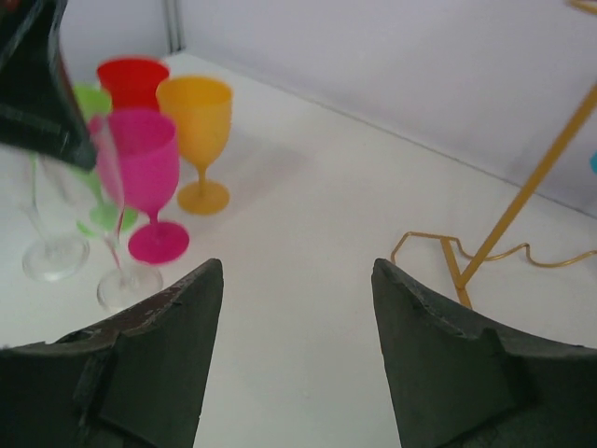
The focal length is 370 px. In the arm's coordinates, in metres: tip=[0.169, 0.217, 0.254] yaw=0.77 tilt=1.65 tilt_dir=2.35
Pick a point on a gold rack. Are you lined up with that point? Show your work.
Gold rack: pixel (461, 279)
Where the gripper would land, going straight down: (258, 429)
Offset right in the image ≈ 0.218 m
Offset up in the image ≈ 0.145 m
Image right, in the arm's axes = (cos(yaw), sin(yaw)) = (cos(0.77), sin(0.77)) = (0.718, 0.696)
Image up, in the arm's axes = (-sin(yaw), cos(yaw)) = (-0.696, 0.718)
Move = offset right × image right + offset up × image up = 0.218 × (0.718, 0.696) + 0.145 × (-0.696, 0.718) = (0.056, 0.256) m
New position = tip + move = (0.169, 0.217) + (0.056, 0.256) = (0.225, 0.473) m
Distance to move = √(0.056² + 0.256²) = 0.262 m
Lined up (within 0.02 m)? 0.262 ≥ 0.02, so no
